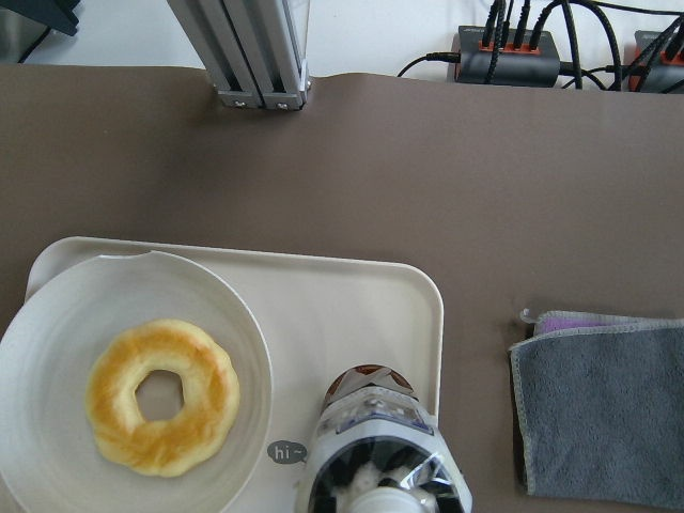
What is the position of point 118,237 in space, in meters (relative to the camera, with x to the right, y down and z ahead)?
(-0.174, -0.013, 0.382)

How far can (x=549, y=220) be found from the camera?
1.225ft

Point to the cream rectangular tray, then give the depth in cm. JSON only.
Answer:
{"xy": [352, 309], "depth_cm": 36.7}

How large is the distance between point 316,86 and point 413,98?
77 millimetres

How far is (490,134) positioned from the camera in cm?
38.5

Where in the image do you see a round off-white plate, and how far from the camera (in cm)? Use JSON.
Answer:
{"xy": [64, 321], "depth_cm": 36.2}

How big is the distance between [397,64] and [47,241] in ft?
1.193

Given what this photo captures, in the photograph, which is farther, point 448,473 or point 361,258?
point 361,258

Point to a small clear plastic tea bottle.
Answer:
(378,455)

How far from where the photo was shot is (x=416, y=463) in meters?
0.197

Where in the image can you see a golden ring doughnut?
[160, 394]

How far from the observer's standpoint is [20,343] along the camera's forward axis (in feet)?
1.152

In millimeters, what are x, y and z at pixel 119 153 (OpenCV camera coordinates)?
(-178, -81, 393)

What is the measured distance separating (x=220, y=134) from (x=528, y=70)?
0.299 m

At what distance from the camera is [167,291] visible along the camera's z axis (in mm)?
368

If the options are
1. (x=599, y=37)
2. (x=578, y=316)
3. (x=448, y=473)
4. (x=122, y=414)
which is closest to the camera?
(x=448, y=473)

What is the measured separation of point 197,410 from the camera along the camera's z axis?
13.03 inches

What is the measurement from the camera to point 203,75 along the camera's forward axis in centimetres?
40.0

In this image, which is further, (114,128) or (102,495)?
(114,128)

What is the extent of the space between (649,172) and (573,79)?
15.6 centimetres

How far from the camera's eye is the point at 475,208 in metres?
0.377
